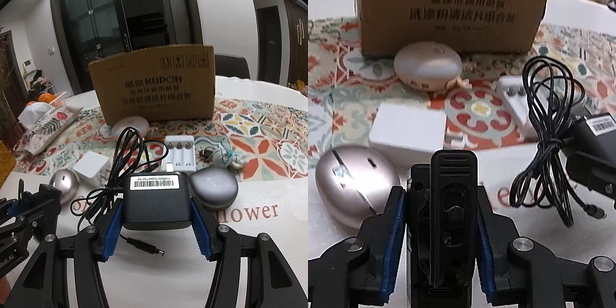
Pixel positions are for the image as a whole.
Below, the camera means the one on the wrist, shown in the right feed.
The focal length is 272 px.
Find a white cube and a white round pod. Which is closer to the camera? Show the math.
White cube: pixel (407, 131), depth: about 19.6 cm
White round pod: pixel (428, 67), depth: about 25.3 cm
Compare the depths: 19.6 < 25.3
Closer to the camera: white cube
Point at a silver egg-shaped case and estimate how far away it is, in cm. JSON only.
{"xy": [352, 184], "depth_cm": 15.1}
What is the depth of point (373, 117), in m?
0.234
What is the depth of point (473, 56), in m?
0.338
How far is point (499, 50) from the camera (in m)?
0.346
